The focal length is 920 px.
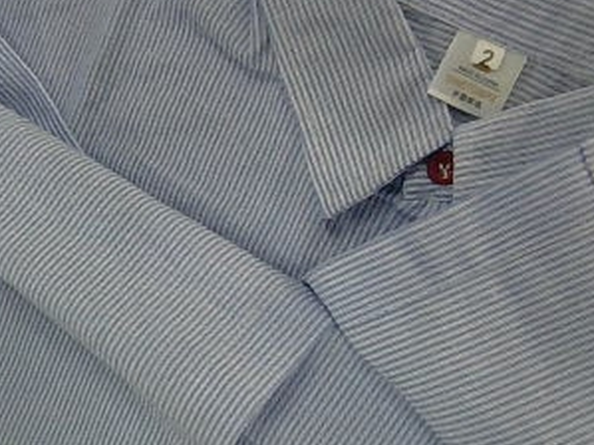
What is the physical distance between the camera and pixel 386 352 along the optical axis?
0.306 meters

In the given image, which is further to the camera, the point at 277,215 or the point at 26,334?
the point at 26,334

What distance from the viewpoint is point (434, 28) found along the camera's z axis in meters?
0.333

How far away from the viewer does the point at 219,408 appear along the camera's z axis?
311mm

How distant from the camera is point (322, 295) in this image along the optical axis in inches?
12.51

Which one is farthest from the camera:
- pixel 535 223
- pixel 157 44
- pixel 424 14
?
pixel 157 44

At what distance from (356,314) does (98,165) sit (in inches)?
4.49

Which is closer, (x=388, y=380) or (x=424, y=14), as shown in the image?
(x=388, y=380)

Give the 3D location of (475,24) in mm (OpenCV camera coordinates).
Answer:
(61, -67, 328)

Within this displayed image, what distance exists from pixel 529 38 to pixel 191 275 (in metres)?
0.140

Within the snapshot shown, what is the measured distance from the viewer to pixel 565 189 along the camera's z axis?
295mm

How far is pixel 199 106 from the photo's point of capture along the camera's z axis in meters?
0.355

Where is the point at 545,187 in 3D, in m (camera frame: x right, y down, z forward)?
(0.077, -0.010, 0.296)

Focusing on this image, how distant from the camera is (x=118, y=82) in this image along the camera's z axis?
36.6cm

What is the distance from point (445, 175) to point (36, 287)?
0.508ft

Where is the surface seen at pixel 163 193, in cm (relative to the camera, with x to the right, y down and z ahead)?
(-5.2, -1.1, 35.9)

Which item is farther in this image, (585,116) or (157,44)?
(157,44)

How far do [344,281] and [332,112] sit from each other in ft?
0.216

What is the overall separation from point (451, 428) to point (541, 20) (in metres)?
0.139

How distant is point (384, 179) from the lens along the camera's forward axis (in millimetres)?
330

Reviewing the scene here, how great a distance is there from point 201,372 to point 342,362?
0.050 m

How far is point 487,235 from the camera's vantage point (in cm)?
30.0

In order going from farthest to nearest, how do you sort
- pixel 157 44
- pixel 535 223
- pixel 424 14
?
1. pixel 157 44
2. pixel 424 14
3. pixel 535 223
